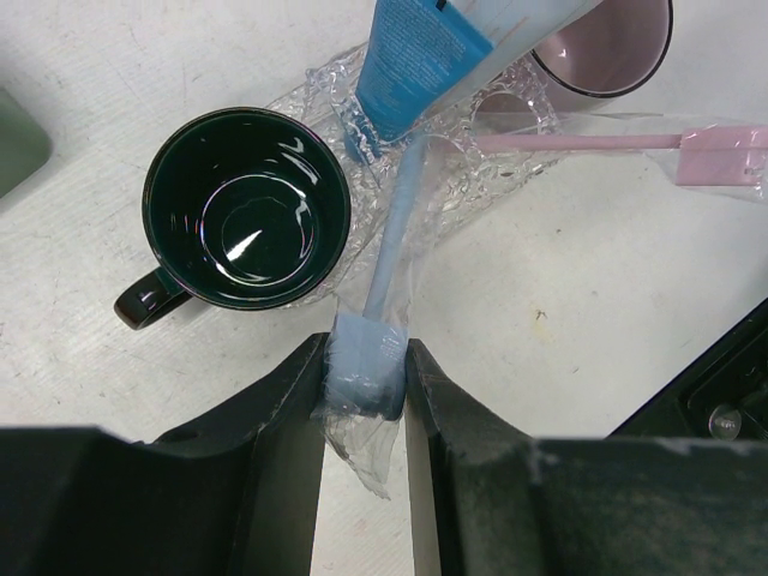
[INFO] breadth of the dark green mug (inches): 3.4
